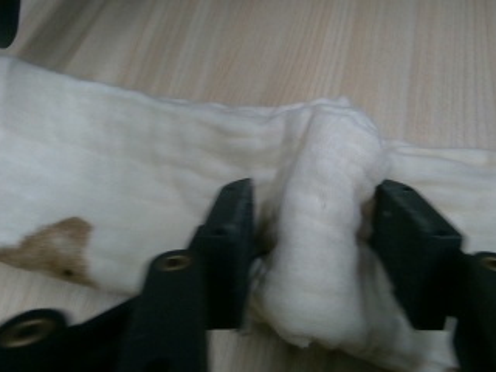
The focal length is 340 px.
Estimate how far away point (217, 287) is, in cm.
7.0
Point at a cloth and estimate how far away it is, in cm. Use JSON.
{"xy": [113, 177], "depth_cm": 10.1}
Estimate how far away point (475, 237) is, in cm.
9.7
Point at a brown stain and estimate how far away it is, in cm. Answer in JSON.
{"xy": [53, 242], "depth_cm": 9.2}
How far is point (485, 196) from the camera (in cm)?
10.2
